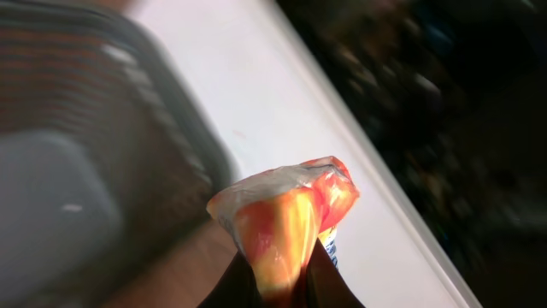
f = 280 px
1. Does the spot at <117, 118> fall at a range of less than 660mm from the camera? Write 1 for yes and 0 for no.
1
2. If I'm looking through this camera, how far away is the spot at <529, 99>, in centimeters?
204.7cm.
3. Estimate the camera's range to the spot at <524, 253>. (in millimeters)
The camera is 2073mm from the spot at <524, 253>.
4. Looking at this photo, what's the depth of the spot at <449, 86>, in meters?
It's about 2.196m away.
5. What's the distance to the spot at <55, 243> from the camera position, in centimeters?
Depth: 39.7cm.
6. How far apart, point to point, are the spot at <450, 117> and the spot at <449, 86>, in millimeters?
Somewhere around 245mm.
